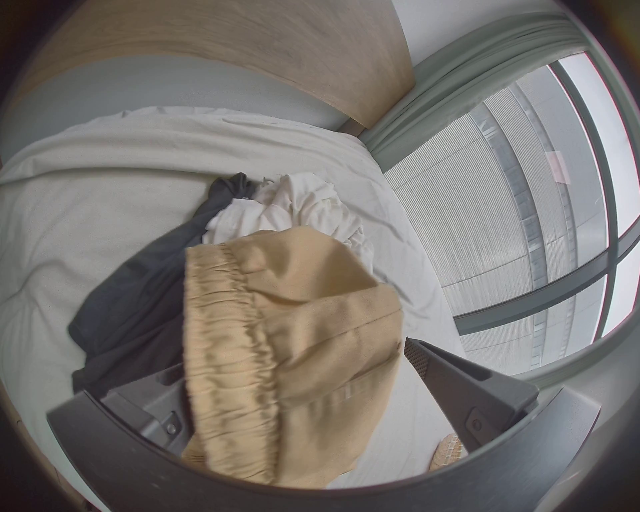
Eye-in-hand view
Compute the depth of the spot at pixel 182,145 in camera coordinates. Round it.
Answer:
19 centimeters.
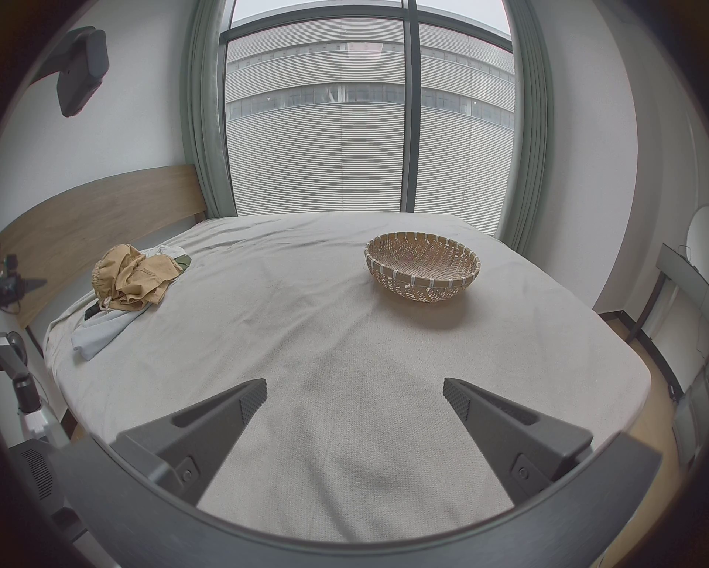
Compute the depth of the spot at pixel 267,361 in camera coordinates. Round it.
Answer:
27 centimeters.
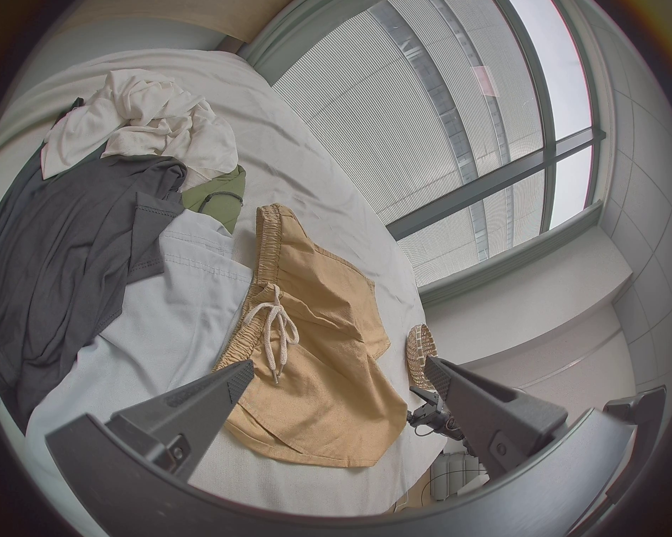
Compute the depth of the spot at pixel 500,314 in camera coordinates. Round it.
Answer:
148 centimeters.
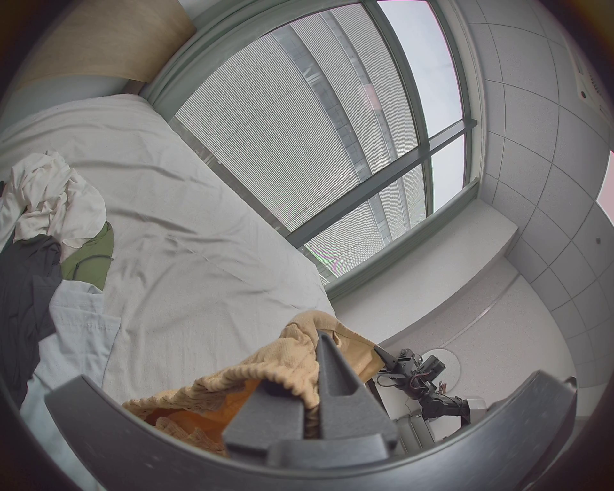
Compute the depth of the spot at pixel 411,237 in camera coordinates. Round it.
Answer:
180 centimeters.
